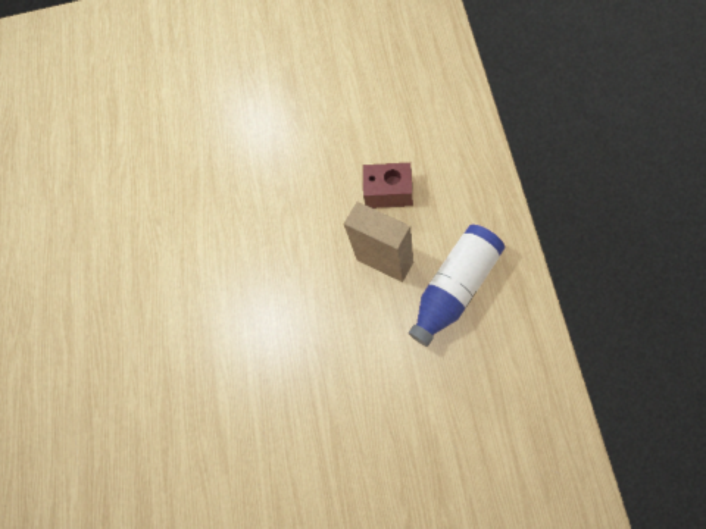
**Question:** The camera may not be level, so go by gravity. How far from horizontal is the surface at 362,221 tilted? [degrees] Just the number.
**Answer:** 1

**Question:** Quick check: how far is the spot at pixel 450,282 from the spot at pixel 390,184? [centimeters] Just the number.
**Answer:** 17.7

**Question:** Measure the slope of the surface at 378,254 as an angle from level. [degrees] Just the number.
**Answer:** 90

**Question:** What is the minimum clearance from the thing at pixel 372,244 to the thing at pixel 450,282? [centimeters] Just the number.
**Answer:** 3.5

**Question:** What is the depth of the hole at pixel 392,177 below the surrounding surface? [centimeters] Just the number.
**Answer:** 2.0

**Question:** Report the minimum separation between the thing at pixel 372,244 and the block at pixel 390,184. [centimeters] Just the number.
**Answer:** 4.9

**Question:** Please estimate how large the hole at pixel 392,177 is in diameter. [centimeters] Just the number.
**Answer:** 2.4

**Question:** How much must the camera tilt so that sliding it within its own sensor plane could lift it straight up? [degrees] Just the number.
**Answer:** 69

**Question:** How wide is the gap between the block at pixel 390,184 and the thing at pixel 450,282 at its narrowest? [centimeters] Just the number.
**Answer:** 8.6

